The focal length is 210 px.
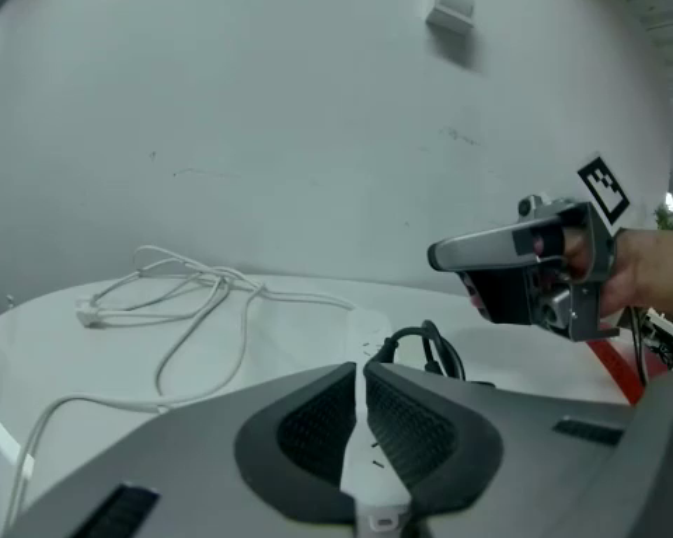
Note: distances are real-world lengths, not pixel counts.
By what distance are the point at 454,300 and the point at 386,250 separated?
17.3 cm

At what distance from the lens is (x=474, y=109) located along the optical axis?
0.298 m

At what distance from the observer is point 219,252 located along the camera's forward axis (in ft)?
1.262

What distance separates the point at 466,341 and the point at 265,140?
1.487 feet

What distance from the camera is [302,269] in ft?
1.325

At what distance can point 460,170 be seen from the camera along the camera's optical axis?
0.343 metres

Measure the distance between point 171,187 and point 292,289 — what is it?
304 millimetres

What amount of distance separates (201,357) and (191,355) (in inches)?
0.51

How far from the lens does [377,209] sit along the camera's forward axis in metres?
0.368

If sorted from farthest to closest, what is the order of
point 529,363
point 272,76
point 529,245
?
point 272,76 → point 529,363 → point 529,245

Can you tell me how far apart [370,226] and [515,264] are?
10.98 inches

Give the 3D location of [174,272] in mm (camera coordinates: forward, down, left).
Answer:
(338, 8, 293)

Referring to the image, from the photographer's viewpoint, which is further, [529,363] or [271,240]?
[271,240]

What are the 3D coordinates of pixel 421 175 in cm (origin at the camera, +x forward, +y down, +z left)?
(34.7, -17.1, -15.3)

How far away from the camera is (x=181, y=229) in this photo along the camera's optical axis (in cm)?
36.5

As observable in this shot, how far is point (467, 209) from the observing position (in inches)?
14.59

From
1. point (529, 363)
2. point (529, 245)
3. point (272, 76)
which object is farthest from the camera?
point (272, 76)

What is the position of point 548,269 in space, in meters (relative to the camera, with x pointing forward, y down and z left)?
(0.130, 0.002, -0.179)

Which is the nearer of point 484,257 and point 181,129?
point 484,257

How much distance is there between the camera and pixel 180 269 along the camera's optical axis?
1.124 ft

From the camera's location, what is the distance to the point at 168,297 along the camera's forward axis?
0.907 feet

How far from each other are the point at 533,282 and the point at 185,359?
0.346 meters
